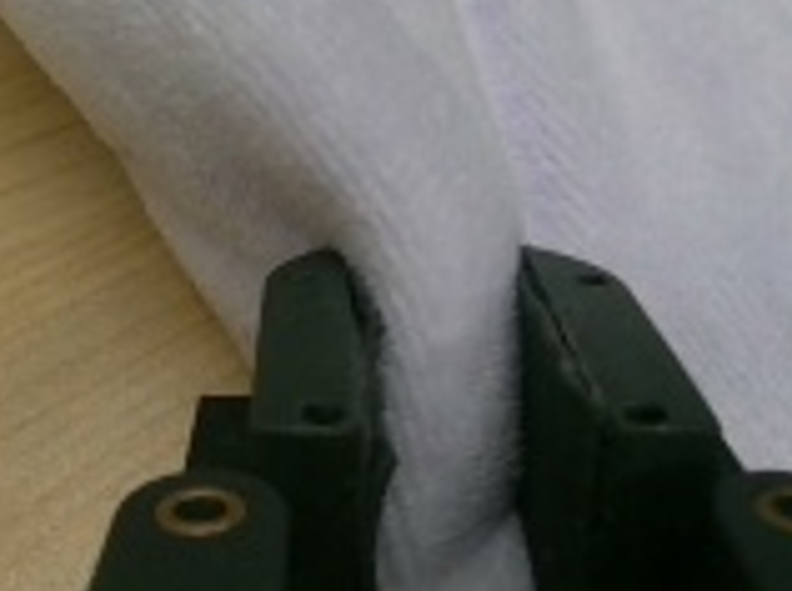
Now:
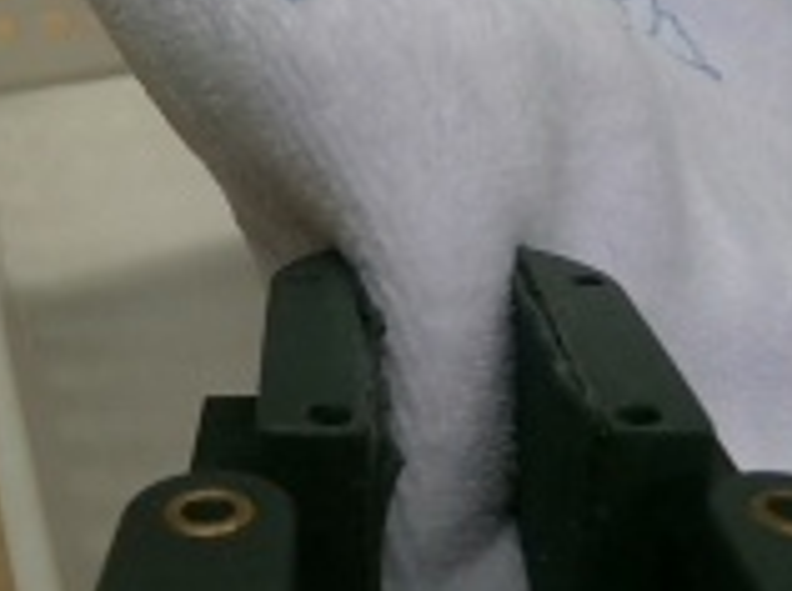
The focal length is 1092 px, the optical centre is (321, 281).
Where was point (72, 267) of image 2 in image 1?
out of view
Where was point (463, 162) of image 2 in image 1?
moved
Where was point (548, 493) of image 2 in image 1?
on the gripper
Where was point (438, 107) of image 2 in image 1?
moved
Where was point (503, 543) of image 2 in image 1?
moved
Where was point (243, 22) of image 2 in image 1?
moved
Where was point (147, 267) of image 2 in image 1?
out of view
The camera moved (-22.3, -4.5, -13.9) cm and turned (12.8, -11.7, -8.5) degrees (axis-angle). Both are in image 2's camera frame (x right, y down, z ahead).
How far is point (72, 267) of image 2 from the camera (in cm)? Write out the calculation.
Match in image 1: out of view, so can't triangulate
Depth by eye ≈ 28.4 cm
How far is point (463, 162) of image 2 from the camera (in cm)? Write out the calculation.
Match in image 1: it moved, so can't triangulate
Depth by eye ≈ 9.7 cm
